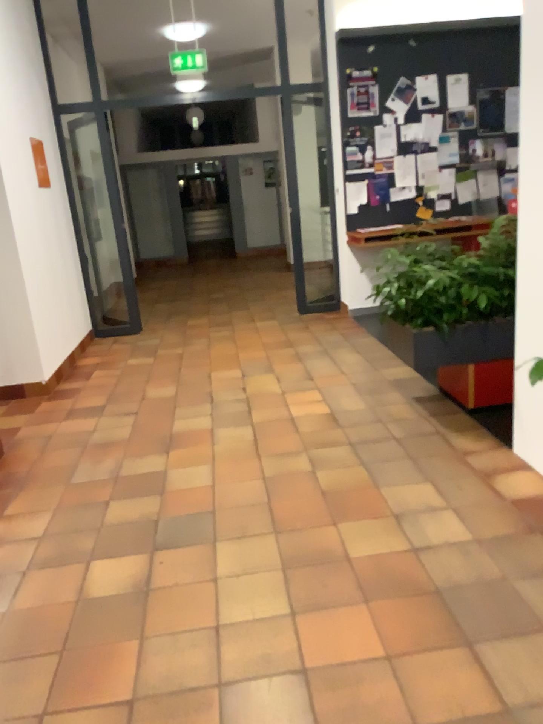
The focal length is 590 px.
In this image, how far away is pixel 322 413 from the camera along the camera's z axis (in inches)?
145

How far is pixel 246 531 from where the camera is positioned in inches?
98.2

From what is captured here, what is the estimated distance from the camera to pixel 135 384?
181 inches

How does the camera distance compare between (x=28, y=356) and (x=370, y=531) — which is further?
(x=28, y=356)

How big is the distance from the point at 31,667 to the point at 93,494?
1125 mm

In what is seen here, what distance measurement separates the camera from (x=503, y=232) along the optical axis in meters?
3.25

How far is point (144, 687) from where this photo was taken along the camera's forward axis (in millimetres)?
1742

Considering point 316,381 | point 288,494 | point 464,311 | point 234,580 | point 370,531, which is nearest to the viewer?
point 234,580

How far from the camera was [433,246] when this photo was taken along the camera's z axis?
367 centimetres

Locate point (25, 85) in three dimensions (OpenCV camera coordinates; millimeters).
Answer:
(-1974, -2170, 4766)

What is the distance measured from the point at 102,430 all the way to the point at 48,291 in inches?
65.5

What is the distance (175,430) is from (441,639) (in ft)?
7.16

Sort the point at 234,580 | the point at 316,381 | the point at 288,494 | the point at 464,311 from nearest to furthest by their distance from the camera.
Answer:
the point at 234,580, the point at 288,494, the point at 464,311, the point at 316,381

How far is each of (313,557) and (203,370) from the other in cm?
267

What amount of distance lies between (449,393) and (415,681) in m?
2.19

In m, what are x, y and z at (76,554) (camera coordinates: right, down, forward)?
(-0.80, 0.83, 2.45)

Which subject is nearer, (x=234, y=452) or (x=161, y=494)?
(x=161, y=494)

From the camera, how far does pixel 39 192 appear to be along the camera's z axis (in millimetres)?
4820

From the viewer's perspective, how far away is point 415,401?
3.76 m

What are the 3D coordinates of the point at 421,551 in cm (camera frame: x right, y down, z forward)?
(57, 75, 224)

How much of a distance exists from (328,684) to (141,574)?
89cm

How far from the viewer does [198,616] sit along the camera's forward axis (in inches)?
79.4
